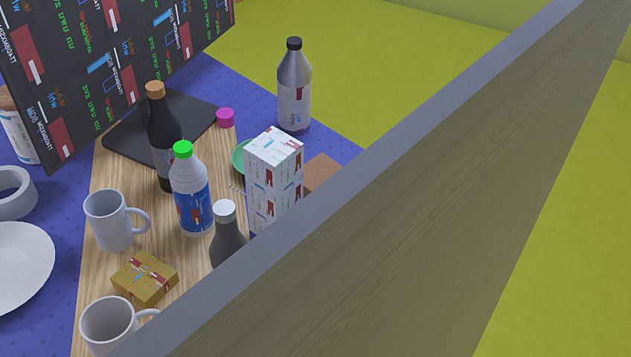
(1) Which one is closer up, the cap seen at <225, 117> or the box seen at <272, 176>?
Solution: box
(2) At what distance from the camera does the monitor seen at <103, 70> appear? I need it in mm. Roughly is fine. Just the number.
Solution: 991
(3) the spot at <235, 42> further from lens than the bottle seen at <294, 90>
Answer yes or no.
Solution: Yes.
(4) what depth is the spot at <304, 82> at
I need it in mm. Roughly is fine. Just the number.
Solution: 1120
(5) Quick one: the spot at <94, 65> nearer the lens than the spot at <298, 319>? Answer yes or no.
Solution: No.
